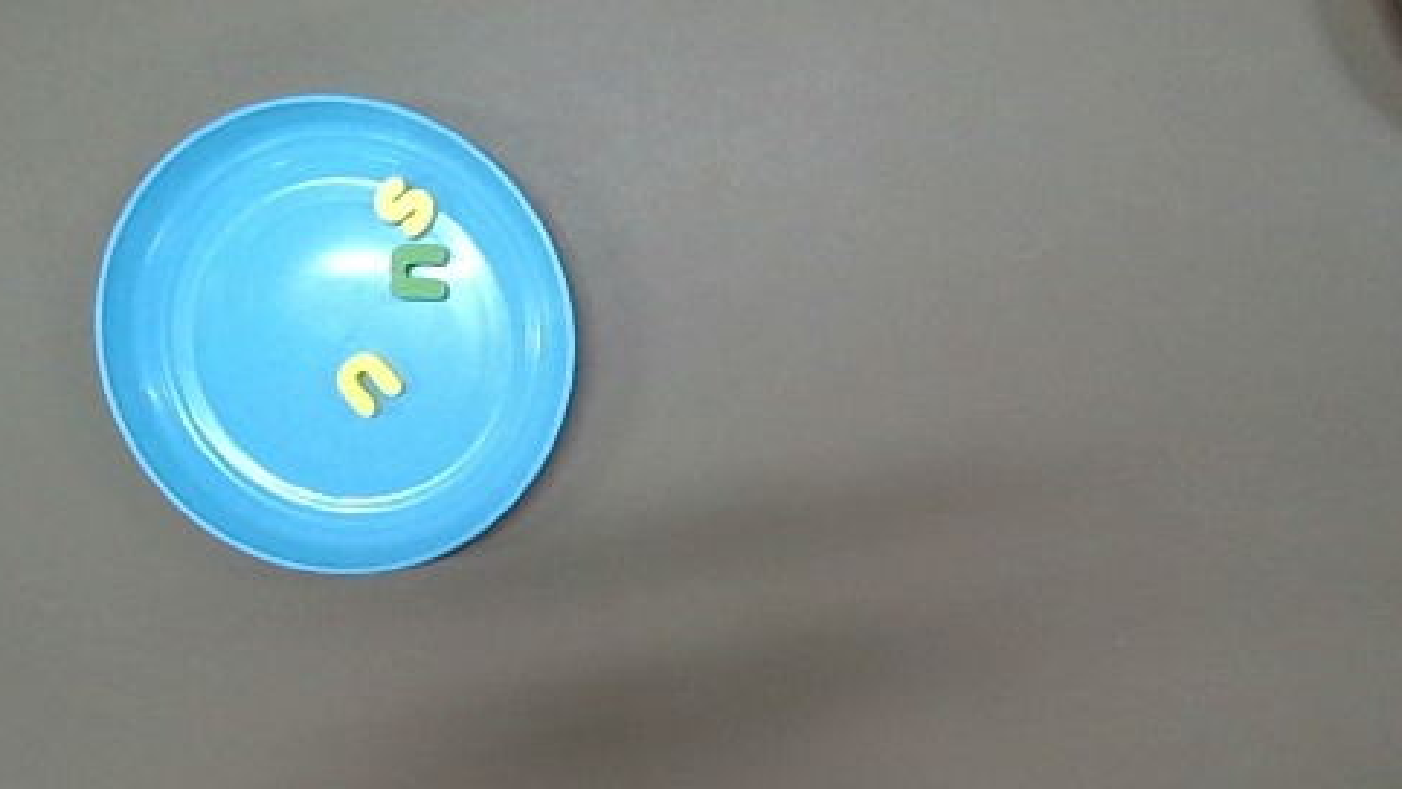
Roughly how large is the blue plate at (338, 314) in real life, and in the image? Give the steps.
Physical span: about 19.8 cm
Edges: (97, 335), (573, 335)
Span in the image = 573 - 97 = 476 px
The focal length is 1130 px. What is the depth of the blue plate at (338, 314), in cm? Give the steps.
Distance = focal length * physical span / span in the image = 1130 * 19.8 / 476 = 47.0 cm
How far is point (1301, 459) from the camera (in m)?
0.514
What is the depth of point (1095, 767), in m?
0.538
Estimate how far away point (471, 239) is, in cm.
47.7
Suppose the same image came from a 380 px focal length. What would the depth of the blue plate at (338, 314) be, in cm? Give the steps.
Distance = focal length * physical span / span in the image = 380 * 19.8 / 476 = 15.8 cm
